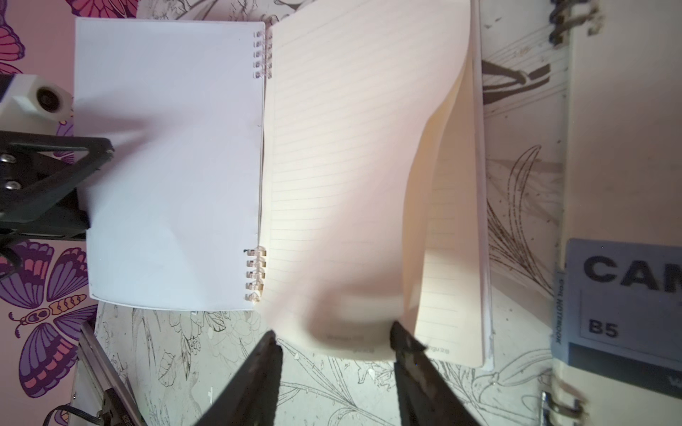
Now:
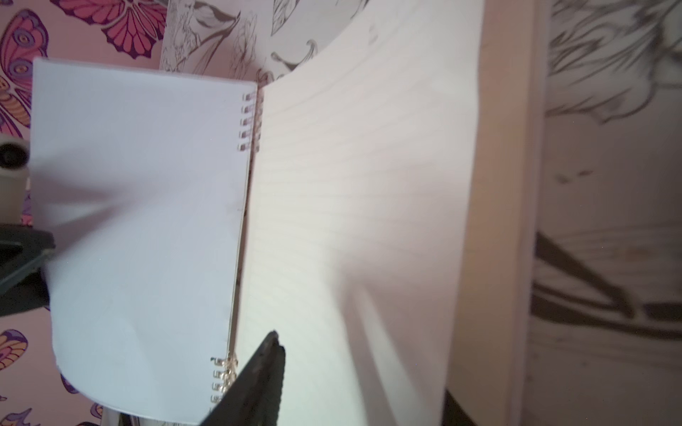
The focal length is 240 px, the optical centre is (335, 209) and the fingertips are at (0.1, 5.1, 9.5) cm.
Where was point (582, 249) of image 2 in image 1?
[500, 59]
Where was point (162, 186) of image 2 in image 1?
[188, 114]
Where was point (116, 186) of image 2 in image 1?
[150, 116]
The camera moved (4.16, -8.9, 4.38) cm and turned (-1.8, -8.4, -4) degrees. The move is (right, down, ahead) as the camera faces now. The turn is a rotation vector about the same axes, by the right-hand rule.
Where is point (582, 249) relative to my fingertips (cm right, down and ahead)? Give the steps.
Same point in image 1: (500, 59)
Lens distortion: small, but non-square pixels can throw off triangulation
Depth by eye ~ 7.5 cm
Right of the camera = (x - centre x) * depth / focal length = (582 - 335) * 7.5 / 240 = 7.7 cm
Down from the camera = (y - centre y) * depth / focal length = (249 - 209) * 7.5 / 240 = 1.2 cm
Offset = (right, down, depth) - fingertips = (7.7, 1.2, 7.5) - (0.1, 5.1, 9.5) = (7.6, -3.9, -2.0) cm
Would the fingertips close on that exact spot? no
